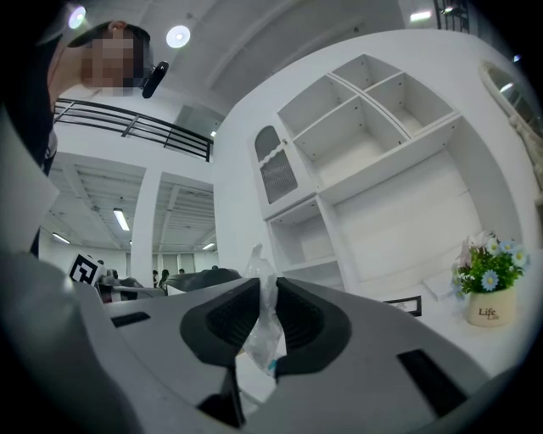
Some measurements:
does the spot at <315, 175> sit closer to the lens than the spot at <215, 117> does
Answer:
Yes.
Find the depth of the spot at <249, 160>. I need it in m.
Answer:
Around 1.30 m.
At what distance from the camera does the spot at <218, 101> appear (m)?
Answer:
Around 3.20 m.
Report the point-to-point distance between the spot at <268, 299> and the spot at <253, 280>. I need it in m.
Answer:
Around 0.02 m.
